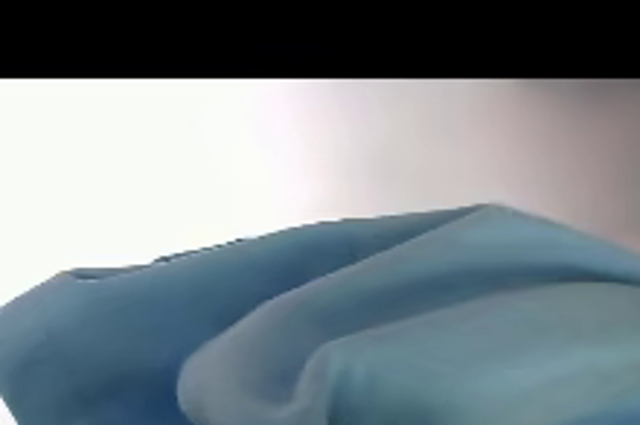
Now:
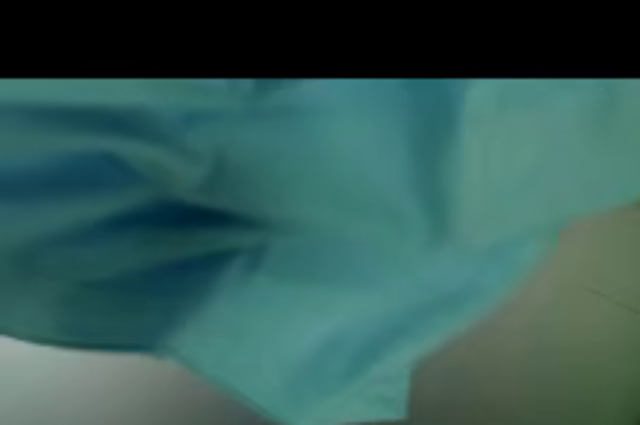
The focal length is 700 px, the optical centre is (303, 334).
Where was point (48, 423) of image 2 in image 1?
out of view
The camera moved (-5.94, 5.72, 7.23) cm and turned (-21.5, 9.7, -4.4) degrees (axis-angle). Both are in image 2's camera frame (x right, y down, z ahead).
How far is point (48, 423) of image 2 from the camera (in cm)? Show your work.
In image 1: out of view, so can't triangulate
Depth ~ 26.6 cm
